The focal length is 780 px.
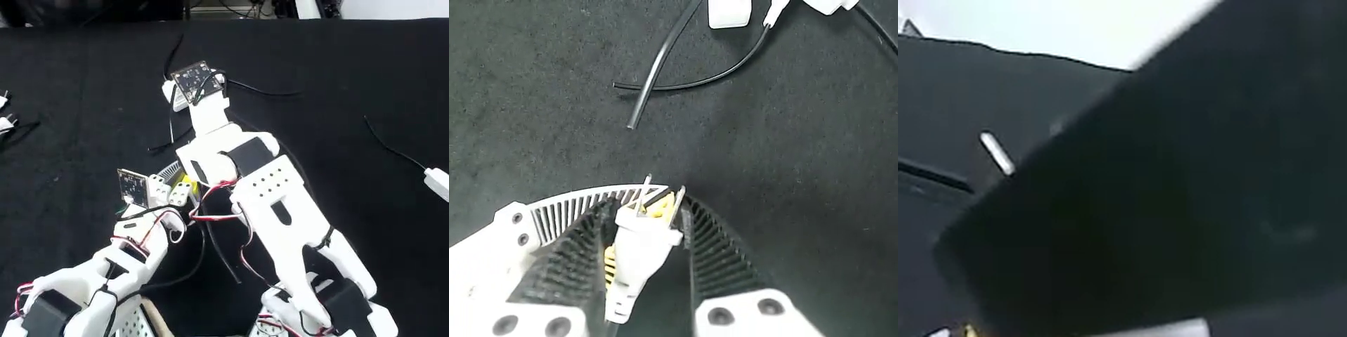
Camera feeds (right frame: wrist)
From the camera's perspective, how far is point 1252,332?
1.106 feet

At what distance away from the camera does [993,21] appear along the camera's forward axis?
1.325m

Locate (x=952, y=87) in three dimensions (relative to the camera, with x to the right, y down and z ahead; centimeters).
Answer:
(-9.1, -4.4, 41.6)

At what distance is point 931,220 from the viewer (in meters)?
0.304

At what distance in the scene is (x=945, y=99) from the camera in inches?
15.74

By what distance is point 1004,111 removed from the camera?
41.7cm

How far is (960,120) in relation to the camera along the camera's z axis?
15.21 inches

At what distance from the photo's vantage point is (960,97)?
0.408m

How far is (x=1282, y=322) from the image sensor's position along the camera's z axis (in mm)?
355

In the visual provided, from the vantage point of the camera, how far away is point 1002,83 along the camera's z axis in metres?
0.447
